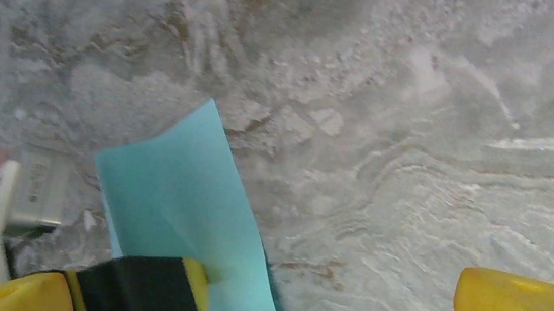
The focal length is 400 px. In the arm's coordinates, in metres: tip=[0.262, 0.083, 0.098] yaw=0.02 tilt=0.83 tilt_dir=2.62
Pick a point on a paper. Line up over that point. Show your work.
Paper: pixel (173, 190)
Going straight down, the gripper lands at: (408, 220)
Gap right in the image ≈ -0.153 m
Gap up in the image ≈ -0.004 m
Image right, in the arm's axes = (cos(yaw), sin(yaw)) = (cos(0.02), sin(0.02)) = (1.000, 0.020)
Image up, in the arm's axes = (-sin(yaw), cos(yaw)) = (-0.020, 1.000)
Move = gap right × image right + gap up × image up = -0.153 × (1.000, 0.020) + (-0.004) × (-0.020, 1.000) = (-0.153, -0.007) m
Goal = tip + move = (0.262, 0.083) + (-0.153, -0.007) = (0.109, 0.076) m
Distance to move = √((-0.153)² + (-0.007)²) = 0.153 m
Lined up before moving (within 0.02 m)? 0.153 ≥ 0.02, so no
